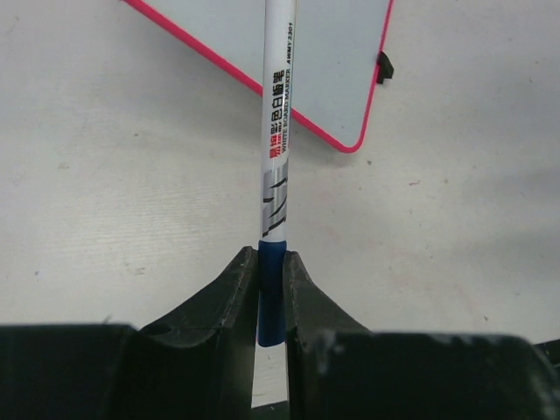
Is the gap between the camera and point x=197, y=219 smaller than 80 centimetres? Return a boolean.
True
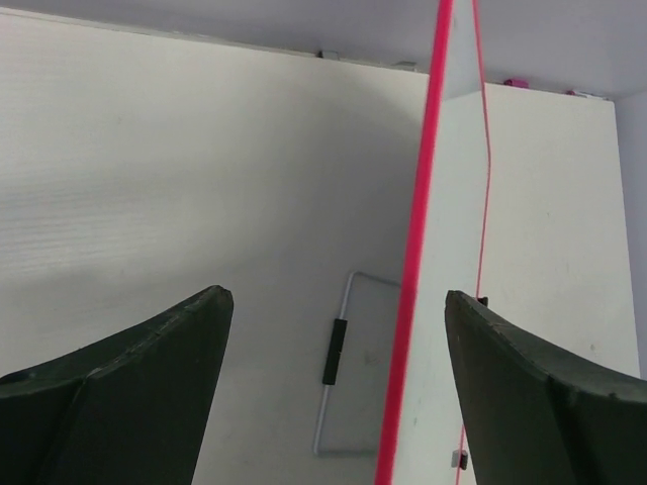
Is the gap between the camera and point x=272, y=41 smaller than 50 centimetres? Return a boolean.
True
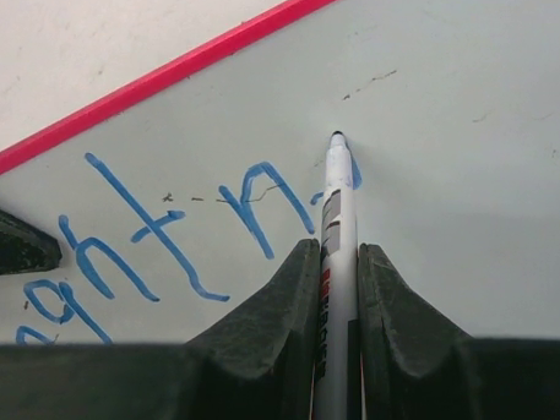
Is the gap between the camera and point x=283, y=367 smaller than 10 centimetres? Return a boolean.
True
